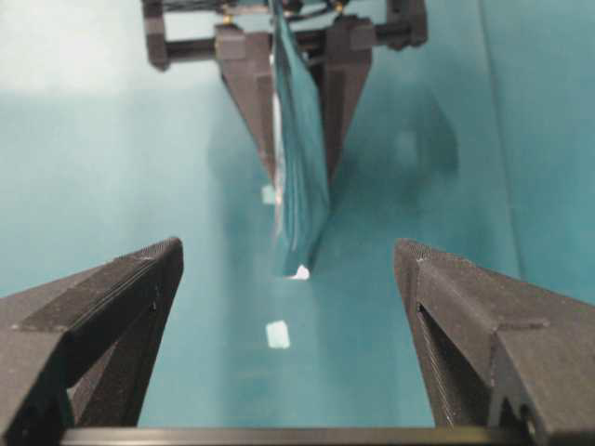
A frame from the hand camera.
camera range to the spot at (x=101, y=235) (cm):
38.6
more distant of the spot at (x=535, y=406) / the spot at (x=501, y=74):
spot at (x=501, y=74)
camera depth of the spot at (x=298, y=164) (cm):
25.3
